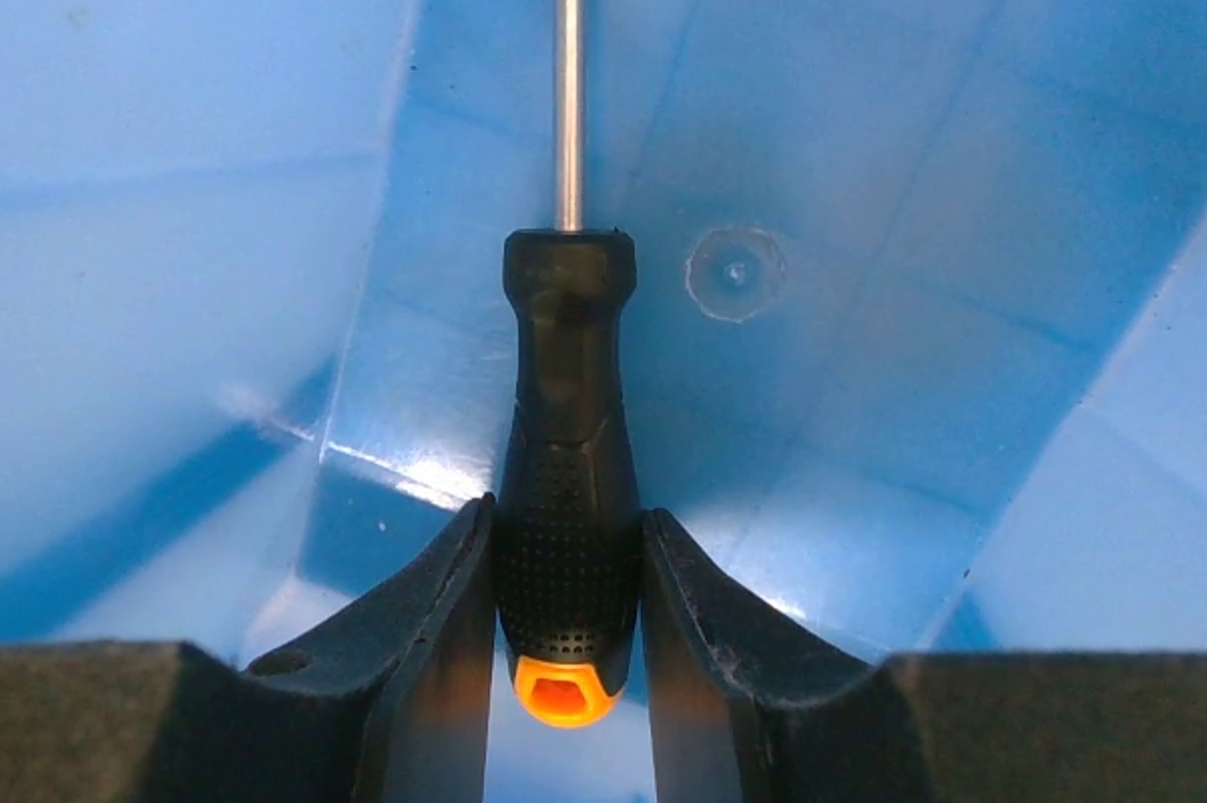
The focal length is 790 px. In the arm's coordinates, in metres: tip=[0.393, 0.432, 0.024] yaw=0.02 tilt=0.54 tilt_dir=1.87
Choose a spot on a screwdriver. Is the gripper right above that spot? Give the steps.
Screwdriver: at (567, 484)
Going straight down, the gripper lands at: (571, 521)
Gap right in the picture ~ 0.002 m
Gap up in the picture ~ 0.017 m
Picture right, in the arm's axes = (cos(yaw), sin(yaw)) = (cos(0.02), sin(0.02)) = (1.000, 0.020)
Picture up, in the arm's axes = (-sin(yaw), cos(yaw)) = (-0.020, 1.000)
Move = gap right * picture right + gap up * picture up = 0.002 * (1.000, 0.020) + 0.017 * (-0.020, 1.000) = (0.002, 0.017) m
Target = tip + move = (0.393, 0.432) + (0.002, 0.017) = (0.395, 0.449) m
Length of the move = sqrt(0.002**2 + 0.017**2) = 0.017 m
Lined up (within 0.02 m)? 0.017 < 0.02, so yes
